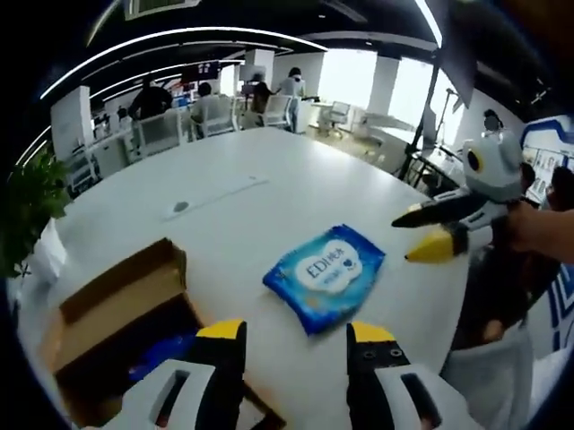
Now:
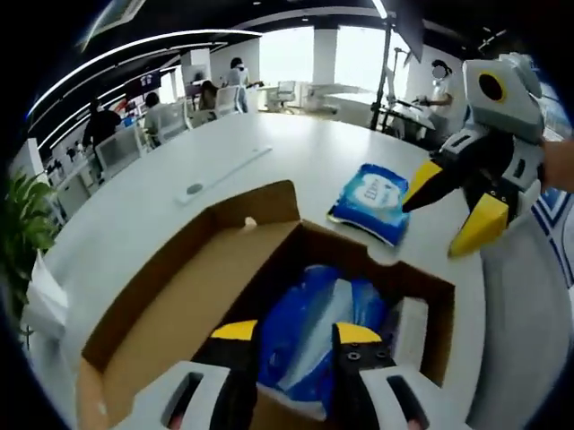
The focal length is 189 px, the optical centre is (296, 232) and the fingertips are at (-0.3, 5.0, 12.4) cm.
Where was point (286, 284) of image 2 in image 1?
[173, 331]
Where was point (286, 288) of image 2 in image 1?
[172, 334]
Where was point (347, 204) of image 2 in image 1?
[276, 277]
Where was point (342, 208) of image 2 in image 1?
[270, 279]
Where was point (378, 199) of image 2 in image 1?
[320, 278]
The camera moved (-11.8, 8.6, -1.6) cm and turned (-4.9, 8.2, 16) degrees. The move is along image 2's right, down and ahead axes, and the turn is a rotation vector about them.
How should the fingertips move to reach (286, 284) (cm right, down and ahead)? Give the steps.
Match in image 1: (173, 331)
Lens distortion: too large to triangulate
Depth: about 16.9 cm
Right of the camera = (x - centre x) * depth / focal length = (286 - 296) * 16.9 / 189 = -0.9 cm
Down from the camera = (y - centre y) * depth / focal length = (284 - 232) * 16.9 / 189 = 4.6 cm
Offset = (right, down, depth) - fingertips = (-0.9, 4.6, 16.9) - (-0.3, 5.0, 12.4) = (-0.6, -0.4, 4.5) cm
If I closed now, would that point be between the fingertips? no
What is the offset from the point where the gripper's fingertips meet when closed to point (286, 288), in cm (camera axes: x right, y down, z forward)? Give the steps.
Match in image 1: (172, 334)
Lens distortion: too large to triangulate
Depth: about 16.9 cm
Right of the camera: about -0.9 cm
Down from the camera: about 5.2 cm
Offset = (right, down, depth) - fingertips = (-0.9, 5.2, 16.9) - (-0.3, 5.0, 12.4) = (-0.6, 0.2, 4.5) cm
If I closed now, would that point be between the fingertips? no
